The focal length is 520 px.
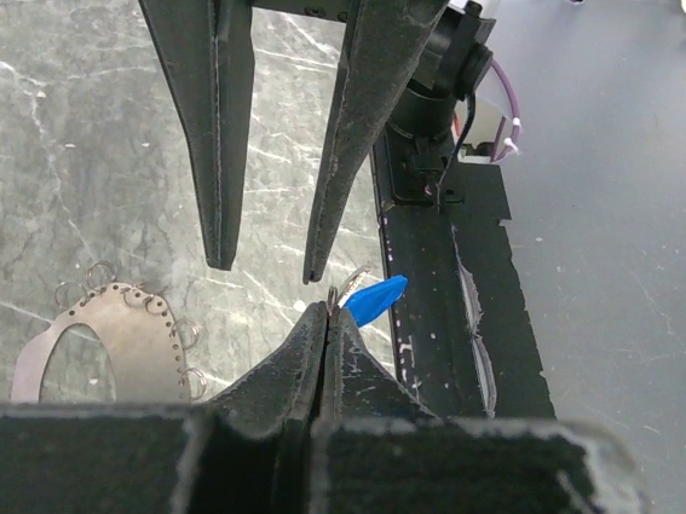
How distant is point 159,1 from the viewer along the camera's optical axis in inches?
3.91

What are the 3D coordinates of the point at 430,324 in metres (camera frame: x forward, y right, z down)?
(0.428, 0.072, 0.056)

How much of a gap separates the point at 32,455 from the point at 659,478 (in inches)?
18.20

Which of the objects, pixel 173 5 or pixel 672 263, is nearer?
pixel 173 5

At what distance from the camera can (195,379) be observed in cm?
38.8

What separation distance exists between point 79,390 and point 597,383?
39.6 cm

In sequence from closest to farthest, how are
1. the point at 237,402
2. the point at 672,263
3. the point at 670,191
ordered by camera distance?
the point at 237,402, the point at 672,263, the point at 670,191

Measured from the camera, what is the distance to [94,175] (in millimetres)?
467

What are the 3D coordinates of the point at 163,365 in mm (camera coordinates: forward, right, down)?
(391, -133, 81)

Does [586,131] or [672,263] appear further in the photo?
[586,131]

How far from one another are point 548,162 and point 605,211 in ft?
0.242

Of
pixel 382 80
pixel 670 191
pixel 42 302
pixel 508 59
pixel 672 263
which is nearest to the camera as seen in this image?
pixel 382 80

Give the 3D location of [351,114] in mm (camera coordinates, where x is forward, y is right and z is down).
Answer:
(114, 2, -31)

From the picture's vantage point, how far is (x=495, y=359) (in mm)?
415

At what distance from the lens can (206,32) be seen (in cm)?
10.4

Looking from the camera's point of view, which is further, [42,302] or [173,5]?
[42,302]

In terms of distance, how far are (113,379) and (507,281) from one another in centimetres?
32.6

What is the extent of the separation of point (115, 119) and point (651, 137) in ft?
1.852

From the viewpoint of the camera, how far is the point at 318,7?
0.152 meters

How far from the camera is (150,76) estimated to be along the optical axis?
53.5 centimetres

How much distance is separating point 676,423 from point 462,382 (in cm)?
17.5

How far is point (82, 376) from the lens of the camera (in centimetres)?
38.0

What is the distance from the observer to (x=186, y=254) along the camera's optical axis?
0.439 meters
